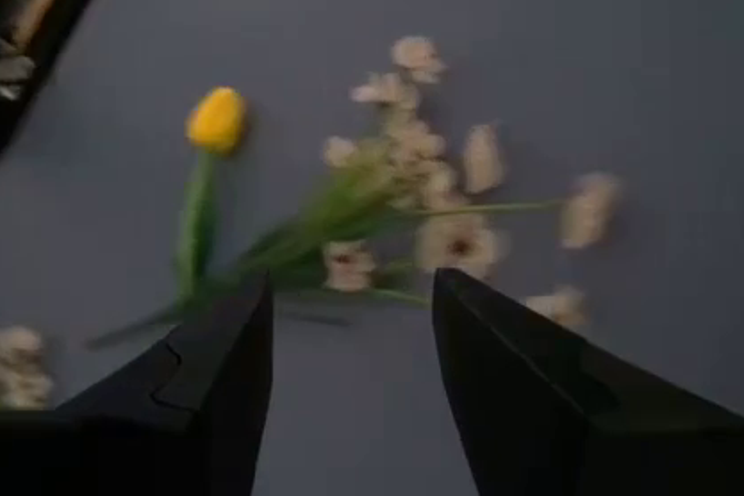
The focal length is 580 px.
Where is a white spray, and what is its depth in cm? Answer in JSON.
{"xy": [443, 216], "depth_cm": 27.4}
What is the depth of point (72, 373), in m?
0.435
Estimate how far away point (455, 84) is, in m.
0.312
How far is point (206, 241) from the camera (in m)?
0.386
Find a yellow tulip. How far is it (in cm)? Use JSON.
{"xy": [216, 122], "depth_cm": 39.1}
